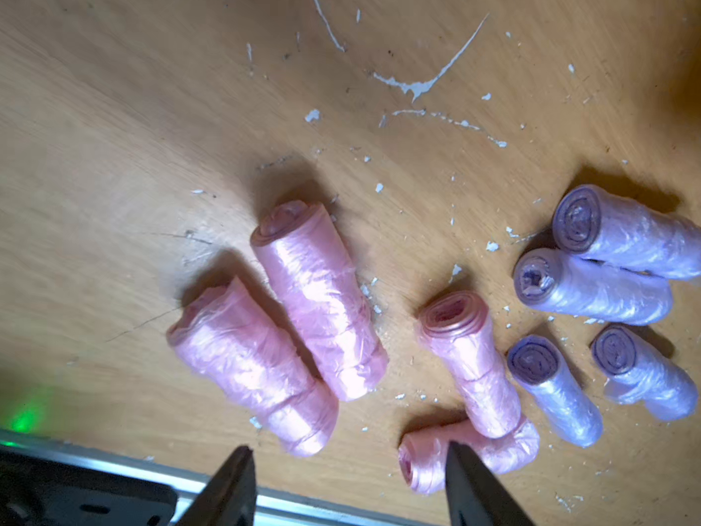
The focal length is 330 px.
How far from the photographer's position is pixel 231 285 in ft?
0.540

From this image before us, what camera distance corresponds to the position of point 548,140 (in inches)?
7.50

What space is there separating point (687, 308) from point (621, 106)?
0.206 metres

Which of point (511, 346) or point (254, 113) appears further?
point (511, 346)

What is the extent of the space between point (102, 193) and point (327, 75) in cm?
10.9

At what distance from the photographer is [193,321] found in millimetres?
150

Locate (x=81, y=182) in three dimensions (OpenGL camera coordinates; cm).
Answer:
(-11.4, 3.2, -14.1)

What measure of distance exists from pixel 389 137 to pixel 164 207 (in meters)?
0.111

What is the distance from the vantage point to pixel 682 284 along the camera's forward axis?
0.907 feet

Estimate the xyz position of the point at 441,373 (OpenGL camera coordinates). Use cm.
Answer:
(6.6, -7.6, -24.4)

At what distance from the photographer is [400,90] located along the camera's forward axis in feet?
0.524

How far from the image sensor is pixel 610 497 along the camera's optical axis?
0.415m

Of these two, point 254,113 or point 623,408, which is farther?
point 623,408

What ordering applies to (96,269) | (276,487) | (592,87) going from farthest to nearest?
1. (276,487)
2. (592,87)
3. (96,269)

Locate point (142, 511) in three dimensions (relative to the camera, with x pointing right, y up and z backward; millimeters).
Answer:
(-132, -147, -206)

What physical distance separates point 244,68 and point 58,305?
136 mm

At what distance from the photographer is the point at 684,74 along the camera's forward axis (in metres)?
0.195

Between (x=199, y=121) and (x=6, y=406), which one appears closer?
(x=199, y=121)

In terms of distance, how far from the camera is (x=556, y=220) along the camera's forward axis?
0.210 metres

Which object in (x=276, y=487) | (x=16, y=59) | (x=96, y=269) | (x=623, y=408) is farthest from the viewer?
(x=623, y=408)

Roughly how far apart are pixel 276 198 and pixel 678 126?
24.5 cm

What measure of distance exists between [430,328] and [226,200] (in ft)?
0.424

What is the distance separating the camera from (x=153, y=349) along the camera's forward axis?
0.586ft
